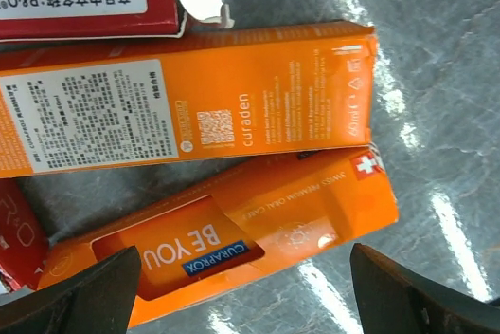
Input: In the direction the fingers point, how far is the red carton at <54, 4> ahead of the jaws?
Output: 1 inch
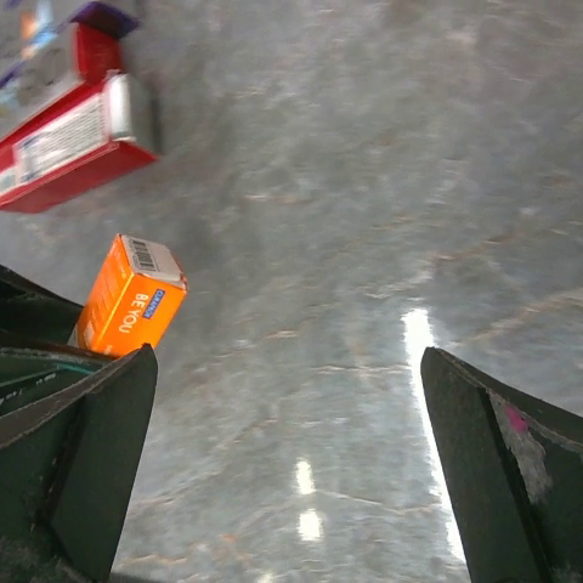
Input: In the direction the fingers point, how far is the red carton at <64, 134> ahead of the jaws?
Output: 9 inches
